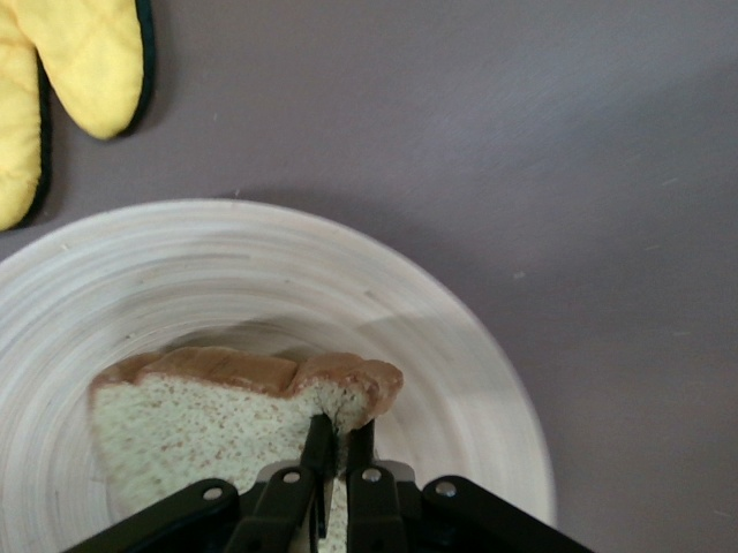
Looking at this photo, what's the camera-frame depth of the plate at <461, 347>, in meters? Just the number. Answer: 0.196
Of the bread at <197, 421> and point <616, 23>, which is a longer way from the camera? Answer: point <616, 23>
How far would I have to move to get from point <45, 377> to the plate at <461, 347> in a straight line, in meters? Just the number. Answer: 0.180
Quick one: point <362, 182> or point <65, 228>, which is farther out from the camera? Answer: point <362, 182>
